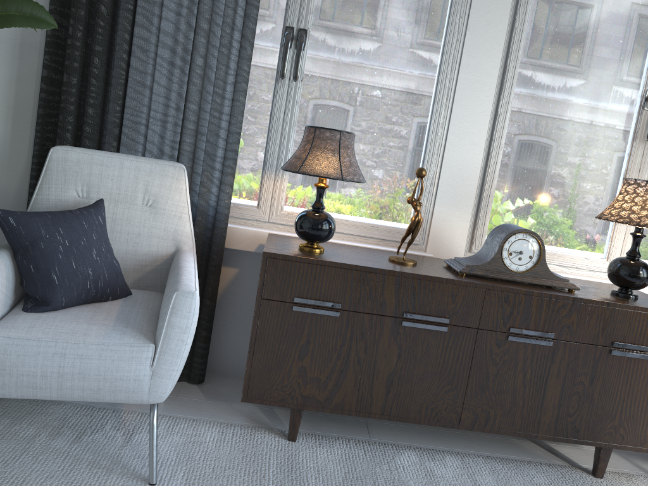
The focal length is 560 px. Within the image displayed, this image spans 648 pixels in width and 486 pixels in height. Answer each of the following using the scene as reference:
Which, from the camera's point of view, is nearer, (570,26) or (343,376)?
(343,376)

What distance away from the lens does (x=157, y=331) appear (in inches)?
57.4

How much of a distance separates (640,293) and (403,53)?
4.07ft

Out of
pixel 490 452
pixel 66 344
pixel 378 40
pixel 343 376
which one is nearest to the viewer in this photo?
pixel 66 344

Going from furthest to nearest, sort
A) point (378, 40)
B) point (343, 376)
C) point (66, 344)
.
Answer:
point (378, 40)
point (343, 376)
point (66, 344)

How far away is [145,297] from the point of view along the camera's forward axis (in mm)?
1766

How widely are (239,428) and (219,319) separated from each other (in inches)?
19.4

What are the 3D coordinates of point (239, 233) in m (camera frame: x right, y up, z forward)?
(-0.32, -0.05, 2.10)

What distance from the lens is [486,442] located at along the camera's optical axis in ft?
6.63

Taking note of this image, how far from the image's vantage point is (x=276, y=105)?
2.11 metres

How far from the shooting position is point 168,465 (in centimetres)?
157

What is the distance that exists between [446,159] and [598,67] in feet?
2.29

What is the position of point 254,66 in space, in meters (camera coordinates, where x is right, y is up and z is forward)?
(-0.26, 0.58, 2.12)

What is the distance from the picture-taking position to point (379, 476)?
169 centimetres

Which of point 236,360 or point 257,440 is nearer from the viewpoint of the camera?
point 257,440

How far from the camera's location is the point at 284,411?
2.02 metres

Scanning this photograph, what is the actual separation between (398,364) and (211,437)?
627mm

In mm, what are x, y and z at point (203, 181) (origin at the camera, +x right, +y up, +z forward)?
(-431, 140, 2004)

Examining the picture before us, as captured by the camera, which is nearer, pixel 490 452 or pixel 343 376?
pixel 343 376

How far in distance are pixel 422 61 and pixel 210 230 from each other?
40.5 inches

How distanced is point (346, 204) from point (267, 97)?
0.51m

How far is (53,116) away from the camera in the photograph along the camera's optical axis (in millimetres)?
1984

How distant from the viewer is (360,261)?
5.87ft
